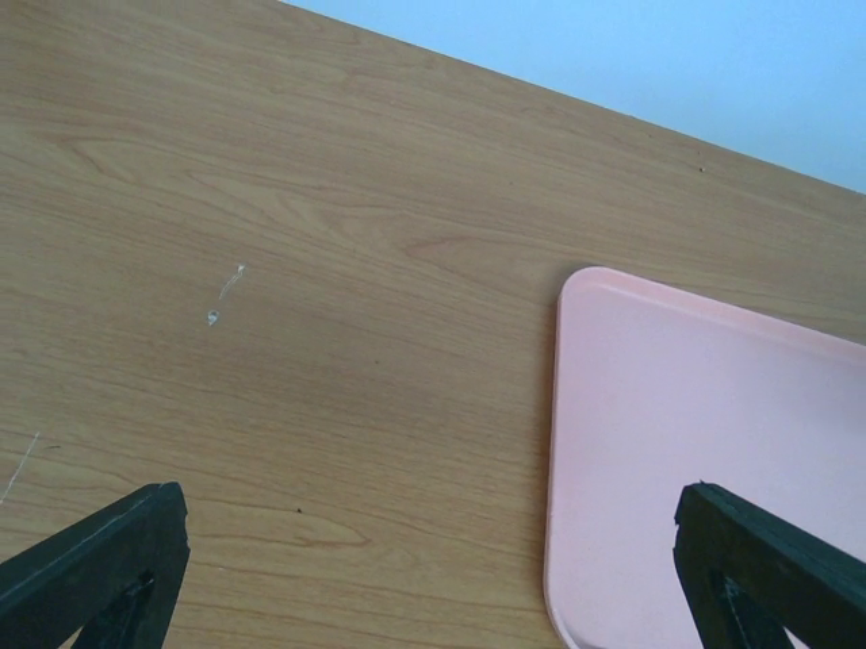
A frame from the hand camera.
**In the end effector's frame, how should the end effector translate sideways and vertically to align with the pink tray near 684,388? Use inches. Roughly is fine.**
right 6 inches, then down 4 inches

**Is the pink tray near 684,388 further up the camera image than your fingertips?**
yes

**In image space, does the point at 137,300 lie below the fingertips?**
no

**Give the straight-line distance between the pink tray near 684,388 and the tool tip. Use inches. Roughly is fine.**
10 inches

